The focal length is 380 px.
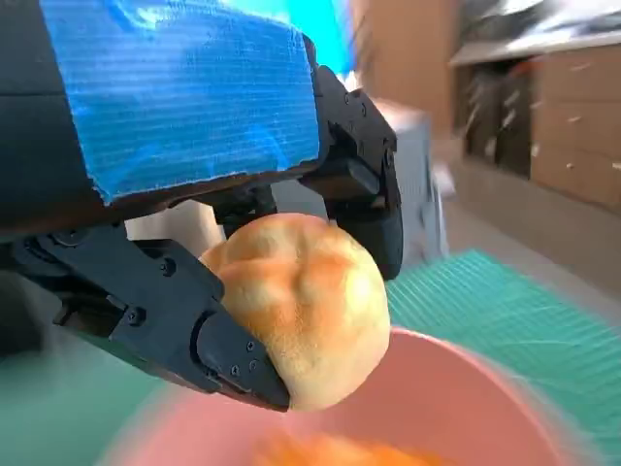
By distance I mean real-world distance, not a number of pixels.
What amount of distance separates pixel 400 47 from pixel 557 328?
3508 millimetres

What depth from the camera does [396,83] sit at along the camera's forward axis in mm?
3494

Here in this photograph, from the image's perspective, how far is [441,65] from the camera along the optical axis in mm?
3168

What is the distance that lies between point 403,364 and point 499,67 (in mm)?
3028

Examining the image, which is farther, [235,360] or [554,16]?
[554,16]

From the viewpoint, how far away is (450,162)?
3.209 metres

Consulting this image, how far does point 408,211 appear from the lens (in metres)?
1.007

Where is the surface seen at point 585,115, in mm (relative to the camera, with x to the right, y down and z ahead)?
(1473, -642, 2010)

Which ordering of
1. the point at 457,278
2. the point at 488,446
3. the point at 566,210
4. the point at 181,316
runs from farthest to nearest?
1. the point at 566,210
2. the point at 457,278
3. the point at 488,446
4. the point at 181,316

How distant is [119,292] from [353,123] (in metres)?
0.085

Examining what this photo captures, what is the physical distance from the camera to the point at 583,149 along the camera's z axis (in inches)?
81.00

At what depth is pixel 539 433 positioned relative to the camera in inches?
6.17

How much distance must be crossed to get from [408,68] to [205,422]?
3643mm

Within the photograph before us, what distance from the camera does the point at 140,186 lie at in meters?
0.059

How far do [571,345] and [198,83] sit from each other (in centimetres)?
37.4

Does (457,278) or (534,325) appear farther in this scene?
(457,278)

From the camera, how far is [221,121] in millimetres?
67

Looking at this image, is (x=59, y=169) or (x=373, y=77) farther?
(x=373, y=77)

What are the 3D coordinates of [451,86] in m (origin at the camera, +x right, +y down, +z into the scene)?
(1.194, -1.247, 3.178)

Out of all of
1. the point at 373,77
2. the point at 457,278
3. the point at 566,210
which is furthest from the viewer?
the point at 373,77

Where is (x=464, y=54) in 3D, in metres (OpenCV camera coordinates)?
(1.209, -1.410, 2.948)

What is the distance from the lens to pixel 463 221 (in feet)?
7.124

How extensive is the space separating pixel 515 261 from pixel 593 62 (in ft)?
3.743
